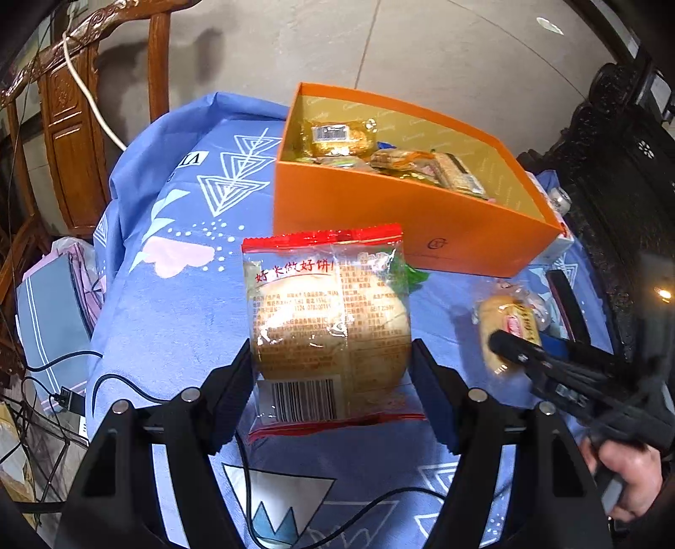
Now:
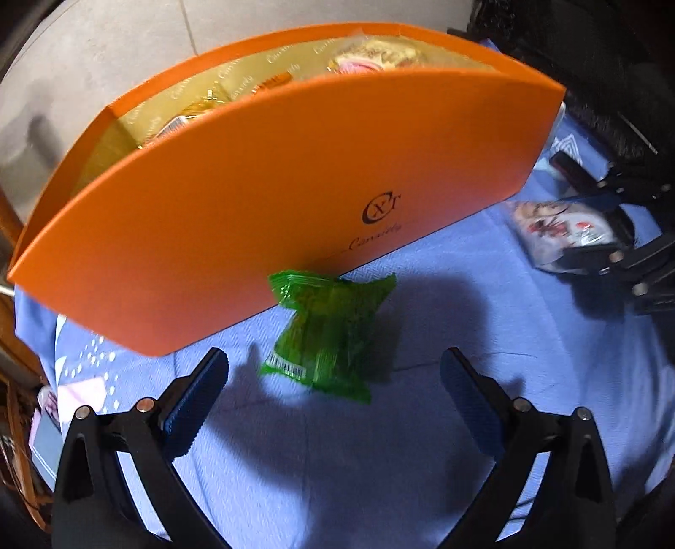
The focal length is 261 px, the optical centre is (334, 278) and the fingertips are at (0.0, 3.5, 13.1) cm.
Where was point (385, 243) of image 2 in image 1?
[430, 262]
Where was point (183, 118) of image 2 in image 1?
[346, 129]
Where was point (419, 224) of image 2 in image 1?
[451, 263]
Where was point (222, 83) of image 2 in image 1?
[377, 119]
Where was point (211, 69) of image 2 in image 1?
[374, 107]
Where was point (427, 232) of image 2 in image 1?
[450, 268]
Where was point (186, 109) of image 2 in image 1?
[348, 122]
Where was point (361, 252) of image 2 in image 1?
[418, 259]
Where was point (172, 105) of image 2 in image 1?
[340, 113]
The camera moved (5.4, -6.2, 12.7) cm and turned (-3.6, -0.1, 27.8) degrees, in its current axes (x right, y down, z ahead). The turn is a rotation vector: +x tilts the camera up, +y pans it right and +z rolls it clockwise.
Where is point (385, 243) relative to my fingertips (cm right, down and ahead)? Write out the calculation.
Same point in image 1: (430, 262)
Lens distortion: too large to triangulate
Estimated depth ≈ 15.0 cm
Right of the camera = (x − centre x) × depth ÷ focal length = (385 − 334) × 15.0 ÷ 261 = 2.9 cm
Down from the camera = (y − centre y) × depth ÷ focal length = (243 − 278) × 15.0 ÷ 261 = -2.0 cm
From the fingertips = (right, down, depth) − fingertips = (2.9, -2.0, 15.0) − (0.0, 3.5, 13.1) = (2.9, -5.5, 1.9) cm
Between the fingers? no
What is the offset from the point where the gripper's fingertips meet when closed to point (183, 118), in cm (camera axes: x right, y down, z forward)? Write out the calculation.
Same point in image 1: (346, 129)
Lens distortion: too large to triangulate
Estimated depth ≈ 17.4 cm
Right of the camera ≈ -13.7 cm
Down from the camera ≈ -14.5 cm
From the fingertips = (right, down, depth) − fingertips = (-13.7, -14.5, 17.4) − (0.0, 3.5, 13.1) = (-13.7, -18.0, 4.3) cm
Between the fingers? no
